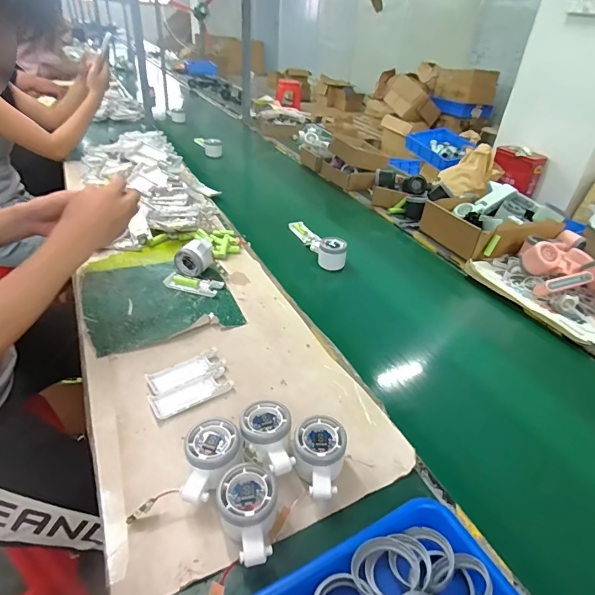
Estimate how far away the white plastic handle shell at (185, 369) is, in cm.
56.9
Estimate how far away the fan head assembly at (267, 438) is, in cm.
46.2
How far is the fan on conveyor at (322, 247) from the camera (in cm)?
92.3
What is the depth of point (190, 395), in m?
0.534
